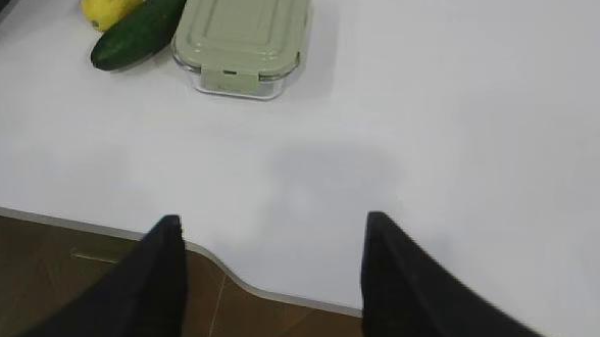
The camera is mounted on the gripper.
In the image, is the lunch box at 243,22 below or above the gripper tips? above
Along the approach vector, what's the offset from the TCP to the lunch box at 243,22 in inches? 12.5
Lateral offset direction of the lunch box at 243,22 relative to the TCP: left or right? left
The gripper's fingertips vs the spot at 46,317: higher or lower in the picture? higher
